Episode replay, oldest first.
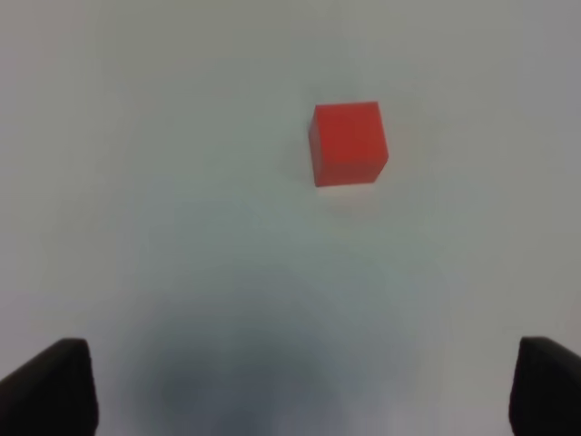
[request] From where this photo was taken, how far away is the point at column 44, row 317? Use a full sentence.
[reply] In this image, the depth of the point at column 44, row 317 is roughly 26 cm.
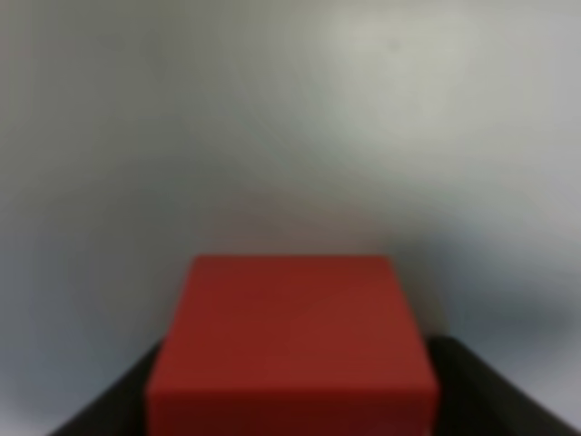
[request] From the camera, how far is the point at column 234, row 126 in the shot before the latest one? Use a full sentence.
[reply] The range from the camera to the point at column 234, row 126 in the shot before the latest one is 30 cm.
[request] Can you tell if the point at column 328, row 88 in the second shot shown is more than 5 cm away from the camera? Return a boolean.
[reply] True
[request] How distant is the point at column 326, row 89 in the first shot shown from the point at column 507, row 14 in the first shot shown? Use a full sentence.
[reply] Taking depth into account, the point at column 507, row 14 in the first shot shown and the point at column 326, row 89 in the first shot shown are 13 cm apart.
